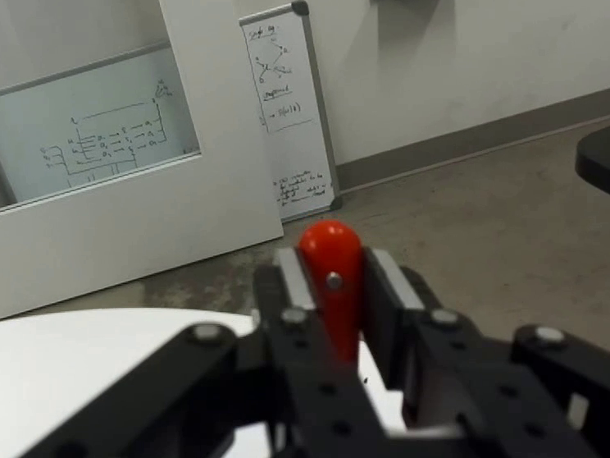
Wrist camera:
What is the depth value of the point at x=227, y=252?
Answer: About 177 cm.
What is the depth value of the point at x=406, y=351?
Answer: About 13 cm.
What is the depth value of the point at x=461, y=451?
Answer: About 10 cm.
